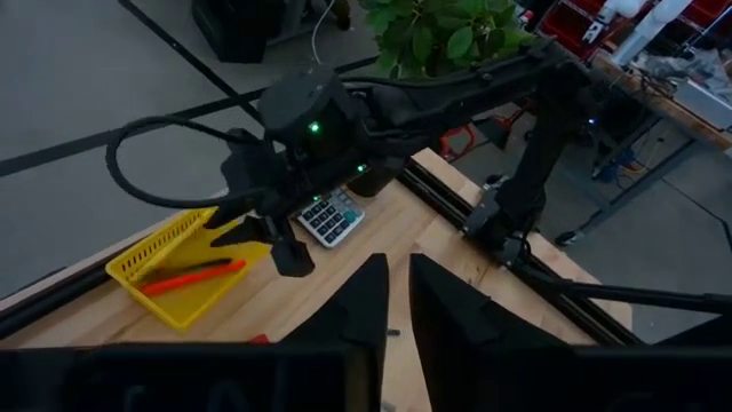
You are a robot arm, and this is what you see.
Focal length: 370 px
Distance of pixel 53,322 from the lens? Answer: 0.396 m
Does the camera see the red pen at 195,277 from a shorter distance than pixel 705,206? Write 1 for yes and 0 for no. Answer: 1
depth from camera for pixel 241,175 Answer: 0.351 m
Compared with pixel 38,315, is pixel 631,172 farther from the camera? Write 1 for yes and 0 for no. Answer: 1
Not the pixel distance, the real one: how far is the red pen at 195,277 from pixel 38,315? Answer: 0.156 m
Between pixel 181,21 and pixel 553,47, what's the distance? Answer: 2.684 m
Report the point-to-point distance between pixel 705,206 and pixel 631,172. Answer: 1.188 m
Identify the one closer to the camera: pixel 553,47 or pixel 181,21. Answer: Pixel 553,47
